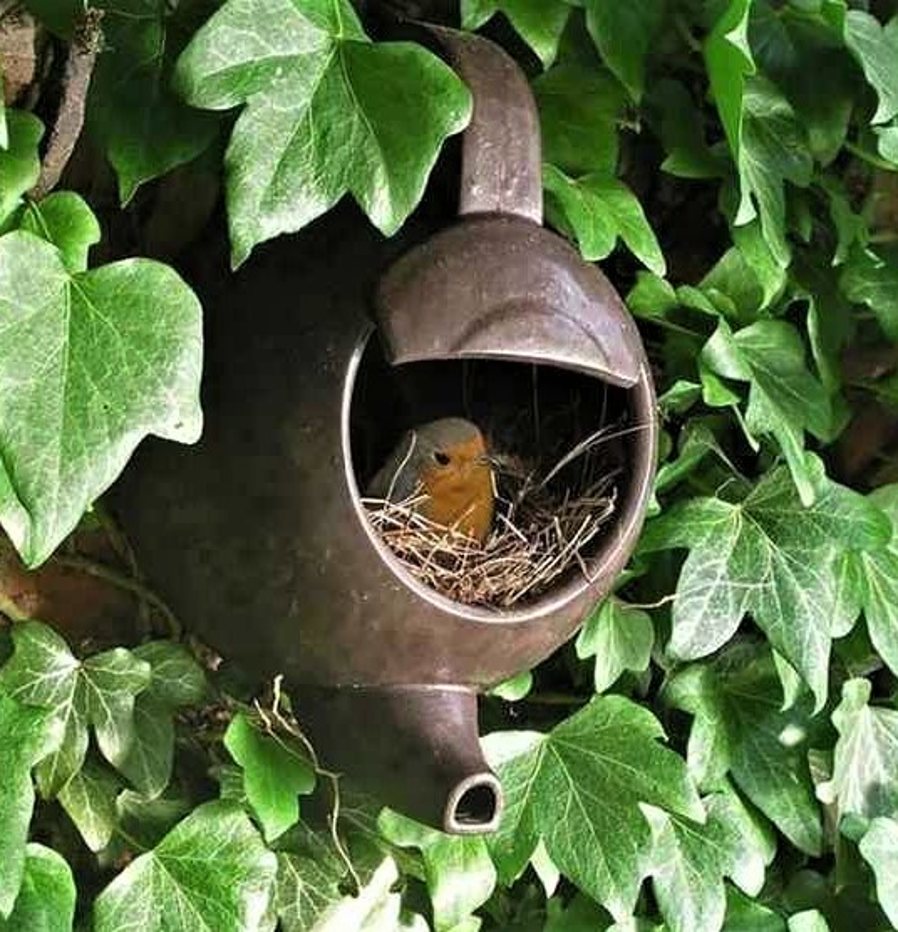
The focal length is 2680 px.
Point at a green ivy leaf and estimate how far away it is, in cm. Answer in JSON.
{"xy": [764, 567], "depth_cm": 96.6}
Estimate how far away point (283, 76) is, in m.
0.790
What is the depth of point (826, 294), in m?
1.027
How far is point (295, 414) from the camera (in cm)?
80.2
